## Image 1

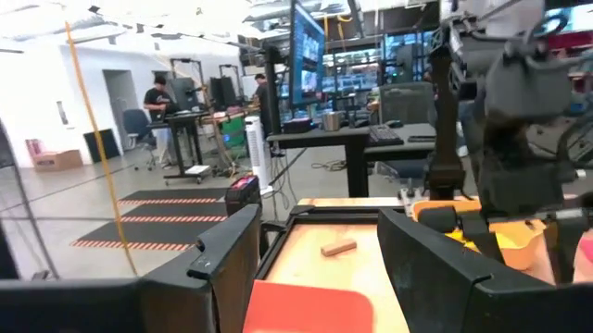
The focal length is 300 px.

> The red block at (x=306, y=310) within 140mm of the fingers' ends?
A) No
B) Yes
A
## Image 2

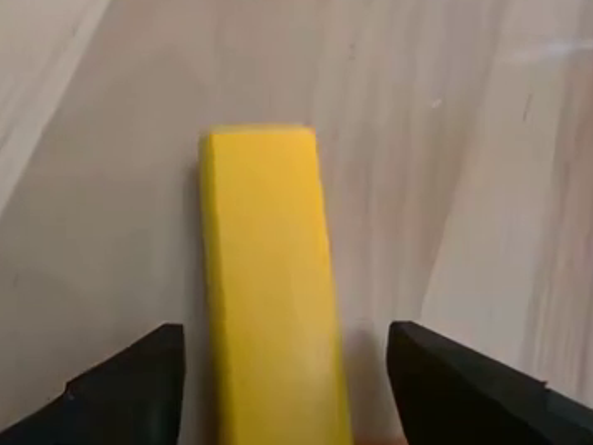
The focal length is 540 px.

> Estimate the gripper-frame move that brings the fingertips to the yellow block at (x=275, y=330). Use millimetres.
4mm to the left, 7mm up and 7mm back
